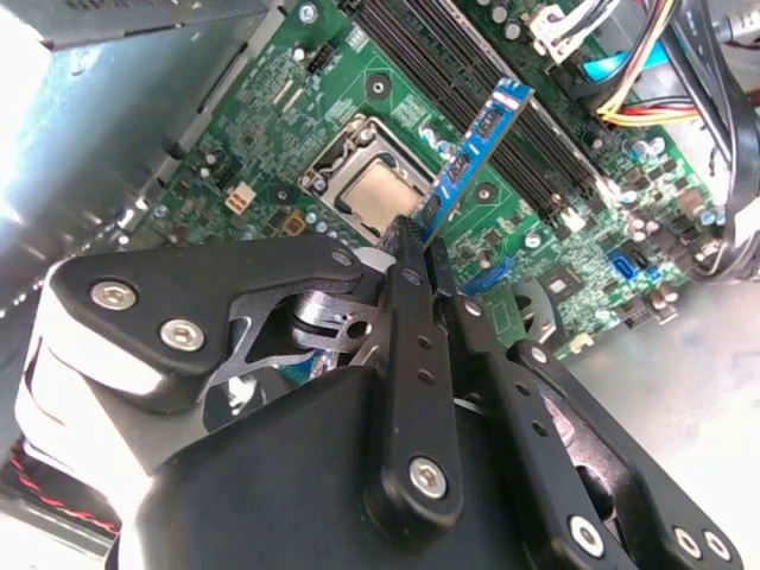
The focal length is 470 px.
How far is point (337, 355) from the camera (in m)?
0.120
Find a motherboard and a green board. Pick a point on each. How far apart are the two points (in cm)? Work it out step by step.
Motherboard: at (330, 135), depth ≈ 23.0 cm
Green board: at (278, 118), depth ≈ 22.8 cm
Difference across the image ≈ 2.6 cm
Depth difference = 23.0 - 22.8 = 0.2 cm
Distance = √(difference across the image² + depth difference²) = √(2.6² + 0.2²) = 2.6 cm
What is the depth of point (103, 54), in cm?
10.4
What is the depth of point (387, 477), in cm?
6.3
